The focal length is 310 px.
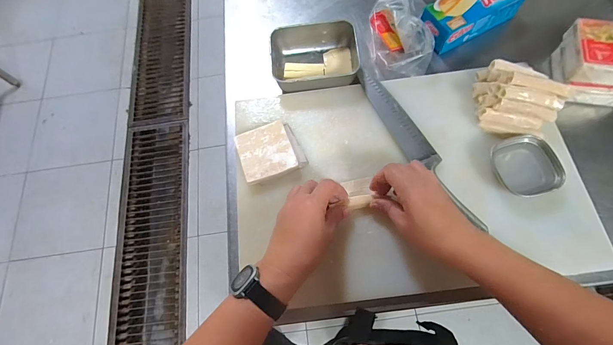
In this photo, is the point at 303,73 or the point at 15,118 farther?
the point at 15,118

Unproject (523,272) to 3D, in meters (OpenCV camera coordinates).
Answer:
(0.206, 0.095, 0.298)

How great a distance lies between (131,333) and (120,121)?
39.54 inches

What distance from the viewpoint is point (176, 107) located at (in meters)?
1.885

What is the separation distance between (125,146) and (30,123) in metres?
0.559

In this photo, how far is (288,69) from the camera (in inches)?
20.18

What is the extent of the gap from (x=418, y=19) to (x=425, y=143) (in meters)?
0.205

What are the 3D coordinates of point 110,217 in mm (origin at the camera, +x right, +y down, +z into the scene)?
(-885, 201, 1414)

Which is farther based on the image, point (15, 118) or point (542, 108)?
point (15, 118)

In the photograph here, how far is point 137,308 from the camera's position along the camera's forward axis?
4.531 feet

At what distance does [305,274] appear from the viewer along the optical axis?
326 millimetres

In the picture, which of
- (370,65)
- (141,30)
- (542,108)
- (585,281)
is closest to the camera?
(585,281)

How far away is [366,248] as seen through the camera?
399 mm

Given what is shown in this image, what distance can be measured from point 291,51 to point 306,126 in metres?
0.155

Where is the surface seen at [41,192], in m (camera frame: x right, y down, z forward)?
(-1.247, 0.094, 1.473)

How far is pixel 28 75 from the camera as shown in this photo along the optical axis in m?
1.738

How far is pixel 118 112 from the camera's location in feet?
5.326

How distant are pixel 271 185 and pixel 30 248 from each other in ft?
5.094

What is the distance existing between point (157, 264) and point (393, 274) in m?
1.434

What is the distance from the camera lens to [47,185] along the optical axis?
1.481 metres

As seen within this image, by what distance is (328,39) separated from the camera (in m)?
0.521

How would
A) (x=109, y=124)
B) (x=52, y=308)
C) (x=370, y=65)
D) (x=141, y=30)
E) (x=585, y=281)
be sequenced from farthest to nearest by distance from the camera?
(x=141, y=30), (x=109, y=124), (x=52, y=308), (x=370, y=65), (x=585, y=281)

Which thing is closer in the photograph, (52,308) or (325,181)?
(325,181)
